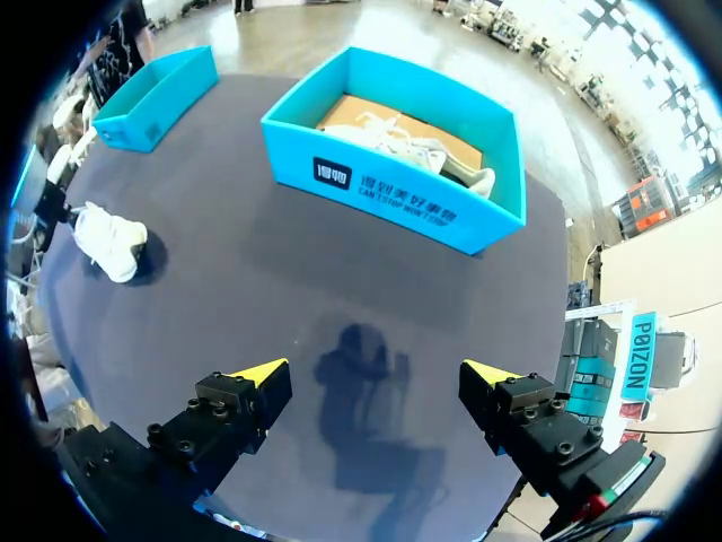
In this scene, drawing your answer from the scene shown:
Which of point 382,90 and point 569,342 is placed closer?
point 382,90

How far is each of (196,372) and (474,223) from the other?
0.472 m

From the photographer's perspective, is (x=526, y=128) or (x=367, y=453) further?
(x=526, y=128)

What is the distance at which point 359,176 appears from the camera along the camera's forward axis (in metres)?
0.292

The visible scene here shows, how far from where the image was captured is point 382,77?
0.363 meters

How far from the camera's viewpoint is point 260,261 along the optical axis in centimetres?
32.7

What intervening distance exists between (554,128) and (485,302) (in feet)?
11.754

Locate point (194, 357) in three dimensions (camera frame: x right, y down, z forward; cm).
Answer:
(-28.2, 12.3, 27.1)

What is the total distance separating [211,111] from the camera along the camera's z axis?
36.4 cm

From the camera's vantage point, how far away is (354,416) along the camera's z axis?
0.306 meters

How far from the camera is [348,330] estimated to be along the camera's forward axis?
0.332m

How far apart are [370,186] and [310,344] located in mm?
234

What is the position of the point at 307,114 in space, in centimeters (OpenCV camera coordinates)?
(-12.0, -28.1, 32.7)

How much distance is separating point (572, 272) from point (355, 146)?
7.101ft

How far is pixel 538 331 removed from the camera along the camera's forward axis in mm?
403

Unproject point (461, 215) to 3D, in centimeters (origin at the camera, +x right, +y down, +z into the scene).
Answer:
(11.5, -8.5, 30.1)

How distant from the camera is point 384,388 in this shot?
1.061ft

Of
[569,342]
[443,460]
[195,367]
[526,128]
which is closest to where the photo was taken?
[195,367]

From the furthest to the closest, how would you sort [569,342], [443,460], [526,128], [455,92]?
[526,128] > [569,342] > [455,92] > [443,460]

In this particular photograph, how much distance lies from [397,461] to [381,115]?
2.163ft

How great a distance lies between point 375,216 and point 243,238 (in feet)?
0.709

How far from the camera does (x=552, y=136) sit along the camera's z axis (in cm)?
205.7

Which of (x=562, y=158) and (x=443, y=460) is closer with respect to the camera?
(x=443, y=460)
